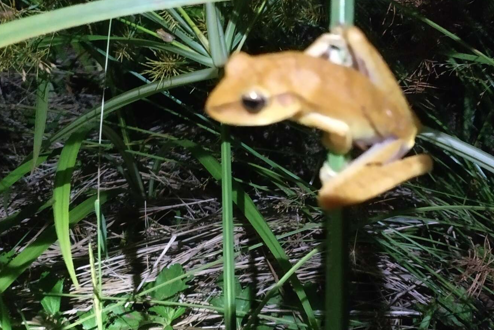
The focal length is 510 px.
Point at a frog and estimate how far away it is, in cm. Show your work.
Location: (332, 109)
Endpoints: (231, 56), (432, 167)
Apparent size = √((432 - 231)² + (167 - 56)²) = 230 px
Real size ≈ 6.3 cm
Depth = focal length × real size / apparent size = 510 × 6.3 / 230 = 14.0 cm
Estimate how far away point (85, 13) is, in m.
0.139
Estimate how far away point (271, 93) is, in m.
0.137
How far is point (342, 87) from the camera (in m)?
0.131
